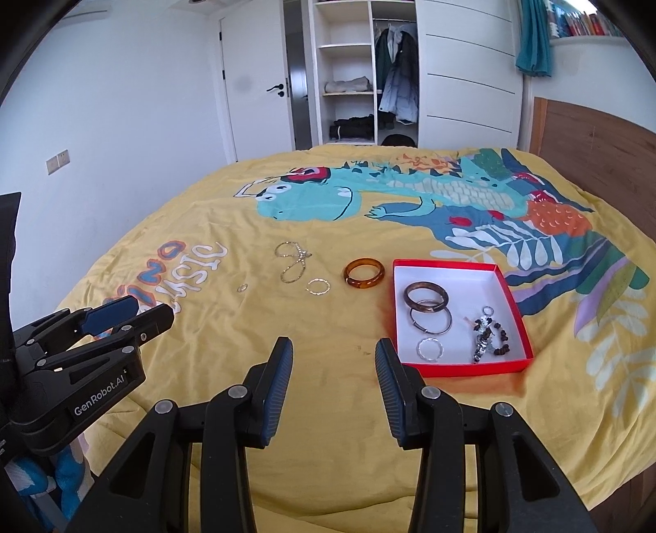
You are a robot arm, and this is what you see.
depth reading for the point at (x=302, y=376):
31.5 cm.
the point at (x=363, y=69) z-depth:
148.6 cm.
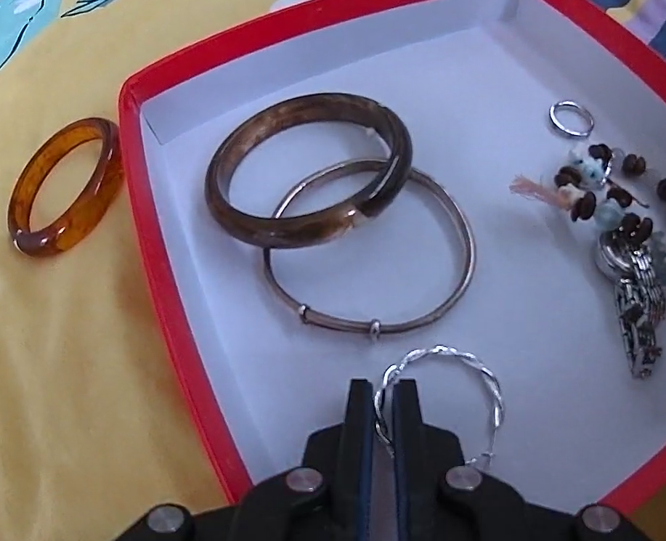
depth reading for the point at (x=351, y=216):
13.7 cm.
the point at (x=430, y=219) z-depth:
15.2 cm.
